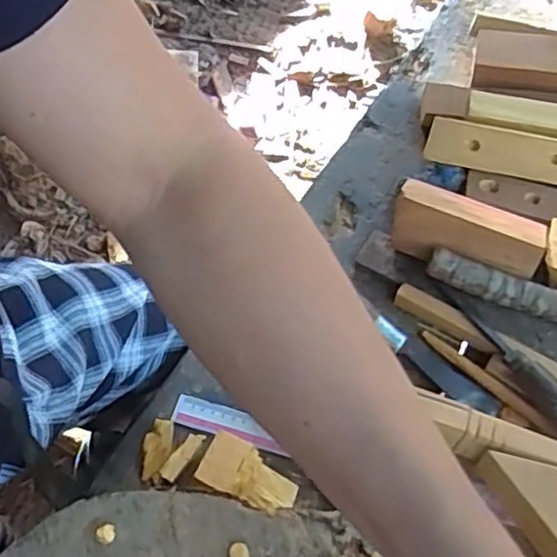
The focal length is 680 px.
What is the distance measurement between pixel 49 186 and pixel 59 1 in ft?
4.522

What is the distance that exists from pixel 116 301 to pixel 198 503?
0.844 ft

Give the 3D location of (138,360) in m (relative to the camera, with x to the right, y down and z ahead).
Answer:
(-0.133, 0.073, 0.640)

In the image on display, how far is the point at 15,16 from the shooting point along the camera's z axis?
196 millimetres

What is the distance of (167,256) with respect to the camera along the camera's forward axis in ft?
0.859

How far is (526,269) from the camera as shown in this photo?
695mm

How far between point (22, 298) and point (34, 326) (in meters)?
0.026

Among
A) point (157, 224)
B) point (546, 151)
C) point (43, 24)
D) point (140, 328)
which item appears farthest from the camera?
point (546, 151)

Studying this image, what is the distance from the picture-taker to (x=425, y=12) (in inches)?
74.34

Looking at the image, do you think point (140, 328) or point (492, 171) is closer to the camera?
point (140, 328)

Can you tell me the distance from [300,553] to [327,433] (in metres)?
0.183

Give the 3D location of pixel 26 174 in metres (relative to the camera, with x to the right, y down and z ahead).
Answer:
(-0.565, -0.237, 1.482)

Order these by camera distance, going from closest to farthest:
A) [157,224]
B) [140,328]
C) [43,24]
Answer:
[43,24] → [157,224] → [140,328]

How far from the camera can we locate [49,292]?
0.574m

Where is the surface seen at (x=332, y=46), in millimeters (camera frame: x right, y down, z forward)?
(145, -642, 1816)

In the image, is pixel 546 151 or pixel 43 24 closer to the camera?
pixel 43 24

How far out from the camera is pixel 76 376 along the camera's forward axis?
0.528 m

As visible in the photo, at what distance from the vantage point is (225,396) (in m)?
0.659

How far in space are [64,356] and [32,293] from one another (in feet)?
0.201

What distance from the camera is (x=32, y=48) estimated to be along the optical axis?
20.3 centimetres

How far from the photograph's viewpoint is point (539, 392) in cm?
64.6

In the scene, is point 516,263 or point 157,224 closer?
point 157,224

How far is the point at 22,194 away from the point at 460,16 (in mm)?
996
